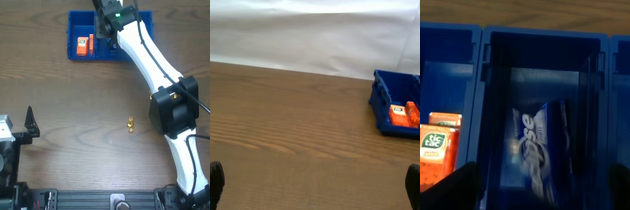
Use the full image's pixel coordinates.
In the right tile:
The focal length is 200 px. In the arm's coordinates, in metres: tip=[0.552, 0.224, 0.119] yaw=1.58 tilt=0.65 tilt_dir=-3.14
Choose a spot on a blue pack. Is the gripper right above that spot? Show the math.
Blue pack: pixel (538, 145)
Spot straight below the gripper: (547, 149)
Offset right in the image ≈ -0.009 m
Offset up in the image ≈ 0.003 m
Image right, in the arm's axes = (cos(yaw), sin(yaw)) = (cos(1.58), sin(1.58)) = (-0.009, 1.000)
Image up, in the arm's axes = (-sin(yaw), cos(yaw)) = (-1.000, -0.009)
Move = offset right × image right + offset up × image up = -0.009 × (-0.009, 1.000) + 0.003 × (-1.000, -0.009) = (-0.003, -0.009) m
Target = tip + move = (0.552, 0.224) + (-0.003, -0.009) = (0.549, 0.215) m
Distance to move = √((-0.003)² + (-0.009)²) = 0.009 m
Lined up (within 0.02 m)? 0.009 < 0.02, so yes
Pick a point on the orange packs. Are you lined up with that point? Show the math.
Orange packs: pixel (434, 154)
Spot straight below the gripper: (547, 149)
Offset right in the image ≈ -0.109 m
Offset up in the image ≈ -0.009 m
Image right, in the arm's axes = (cos(yaw), sin(yaw)) = (cos(1.58), sin(1.58)) = (-0.009, 1.000)
Image up, in the arm's axes = (-sin(yaw), cos(yaw)) = (-1.000, -0.009)
Move = offset right × image right + offset up × image up = -0.109 × (-0.009, 1.000) + (-0.009) × (-1.000, -0.009) = (0.010, -0.109) m
Target = tip + move = (0.552, 0.224) + (0.010, -0.109) = (0.562, 0.115) m
Distance to move = √(0.010² + (-0.109)²) = 0.109 m
Lined up (within 0.02 m)? 0.109 ≥ 0.02, so no
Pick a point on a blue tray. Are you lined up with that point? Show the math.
Blue tray: pixel (545, 34)
Spot straight below the gripper: (547, 149)
Offset right in the image ≈ -0.004 m
Offset up in the image ≈ 0.094 m
Image right, in the arm's axes = (cos(yaw), sin(yaw)) = (cos(1.58), sin(1.58)) = (-0.009, 1.000)
Image up, in the arm's axes = (-sin(yaw), cos(yaw)) = (-1.000, -0.009)
Move = offset right × image right + offset up × image up = -0.004 × (-0.009, 1.000) + 0.094 × (-1.000, -0.009) = (-0.094, -0.005) m
Target = tip + move = (0.552, 0.224) + (-0.094, -0.005) = (0.458, 0.219) m
Distance to move = √((-0.094)² + (-0.005)²) = 0.094 m
Lined up (within 0.02 m)? 0.094 ≥ 0.02, so no
